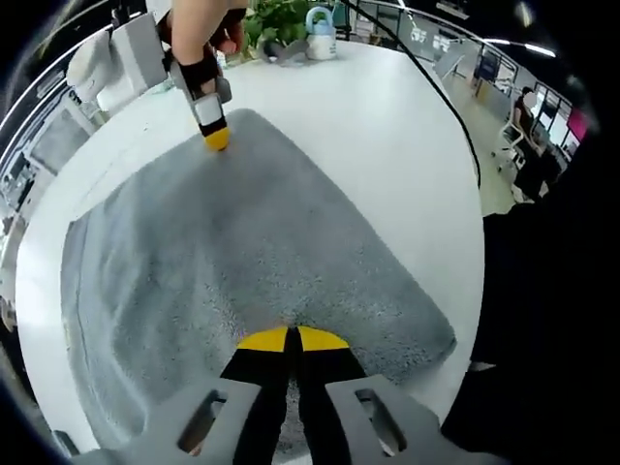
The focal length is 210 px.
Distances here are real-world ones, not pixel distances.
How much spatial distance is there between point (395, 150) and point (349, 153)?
0.208ft

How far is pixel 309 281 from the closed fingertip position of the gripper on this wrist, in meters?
0.023

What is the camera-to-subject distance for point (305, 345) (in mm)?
88

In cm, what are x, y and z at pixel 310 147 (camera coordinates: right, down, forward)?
(1.1, -9.9, 21.7)

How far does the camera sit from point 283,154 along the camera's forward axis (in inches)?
8.10

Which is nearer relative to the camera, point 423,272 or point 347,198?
point 423,272

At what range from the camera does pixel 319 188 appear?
0.587 feet

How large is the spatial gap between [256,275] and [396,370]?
0.113 m

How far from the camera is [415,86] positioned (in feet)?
1.243

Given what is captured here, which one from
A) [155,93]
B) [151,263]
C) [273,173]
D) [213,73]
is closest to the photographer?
[213,73]

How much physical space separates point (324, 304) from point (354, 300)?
0.064ft

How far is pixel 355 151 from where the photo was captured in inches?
8.36

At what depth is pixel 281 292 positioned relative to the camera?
0.127 metres

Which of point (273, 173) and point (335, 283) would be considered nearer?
point (335, 283)

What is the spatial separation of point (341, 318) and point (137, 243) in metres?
0.193

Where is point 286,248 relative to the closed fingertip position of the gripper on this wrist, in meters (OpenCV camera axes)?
(-0.007, -0.042, 0.019)

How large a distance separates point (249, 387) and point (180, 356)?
0.085m

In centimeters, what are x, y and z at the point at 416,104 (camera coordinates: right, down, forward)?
(23.6, -26.9, 30.6)

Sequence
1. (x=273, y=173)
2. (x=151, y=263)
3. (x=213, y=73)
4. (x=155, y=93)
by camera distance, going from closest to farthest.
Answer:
(x=213, y=73) < (x=151, y=263) < (x=273, y=173) < (x=155, y=93)

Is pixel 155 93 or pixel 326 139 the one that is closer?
pixel 326 139

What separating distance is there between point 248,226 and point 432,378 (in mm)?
185

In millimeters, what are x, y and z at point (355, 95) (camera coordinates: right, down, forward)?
(101, -259, 305)

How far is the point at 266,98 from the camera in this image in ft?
0.996

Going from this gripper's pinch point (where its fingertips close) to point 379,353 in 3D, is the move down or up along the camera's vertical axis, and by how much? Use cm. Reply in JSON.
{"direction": "down", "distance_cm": 2.2}

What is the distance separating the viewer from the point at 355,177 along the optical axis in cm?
19.1

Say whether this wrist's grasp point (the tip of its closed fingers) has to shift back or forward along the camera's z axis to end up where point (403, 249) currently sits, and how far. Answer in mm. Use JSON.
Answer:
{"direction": "forward", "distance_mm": 27}

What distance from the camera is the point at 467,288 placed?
0.131 m
